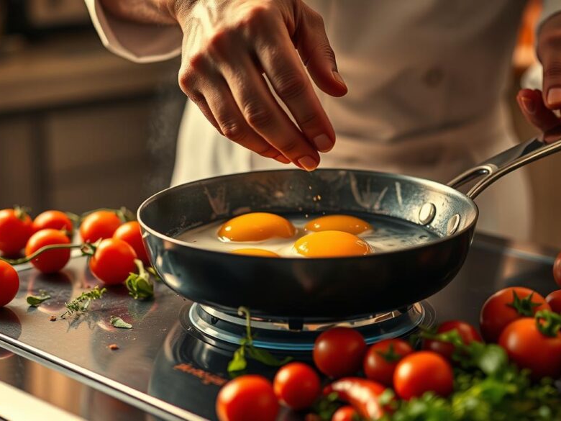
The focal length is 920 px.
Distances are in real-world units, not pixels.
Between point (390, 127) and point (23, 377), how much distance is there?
2.61ft

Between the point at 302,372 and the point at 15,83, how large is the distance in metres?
2.01

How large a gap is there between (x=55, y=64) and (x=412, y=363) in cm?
215

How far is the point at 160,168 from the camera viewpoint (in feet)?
10.1

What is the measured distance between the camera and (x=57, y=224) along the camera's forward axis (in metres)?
1.14

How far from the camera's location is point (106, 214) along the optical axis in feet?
3.71

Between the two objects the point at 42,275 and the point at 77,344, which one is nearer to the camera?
the point at 77,344

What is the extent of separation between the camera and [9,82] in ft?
8.13

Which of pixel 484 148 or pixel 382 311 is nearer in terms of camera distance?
pixel 382 311

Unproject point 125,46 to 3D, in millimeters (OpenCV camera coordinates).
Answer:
(-207, -219, 1231)

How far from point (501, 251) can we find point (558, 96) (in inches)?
8.1

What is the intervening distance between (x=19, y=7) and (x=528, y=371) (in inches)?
101

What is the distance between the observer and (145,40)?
4.10 ft

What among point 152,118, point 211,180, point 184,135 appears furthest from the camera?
point 152,118

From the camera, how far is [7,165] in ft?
8.43

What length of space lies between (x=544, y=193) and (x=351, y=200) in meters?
1.92

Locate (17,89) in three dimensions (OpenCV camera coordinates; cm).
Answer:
(-71, -33, 251)

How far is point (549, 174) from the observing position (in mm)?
2762

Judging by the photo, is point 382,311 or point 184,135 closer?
point 382,311

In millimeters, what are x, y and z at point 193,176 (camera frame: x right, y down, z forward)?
(-149, -58, 1584)

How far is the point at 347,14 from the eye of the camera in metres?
1.37

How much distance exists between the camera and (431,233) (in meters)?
0.96

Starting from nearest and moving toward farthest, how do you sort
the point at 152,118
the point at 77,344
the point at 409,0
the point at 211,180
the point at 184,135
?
the point at 77,344, the point at 211,180, the point at 409,0, the point at 184,135, the point at 152,118
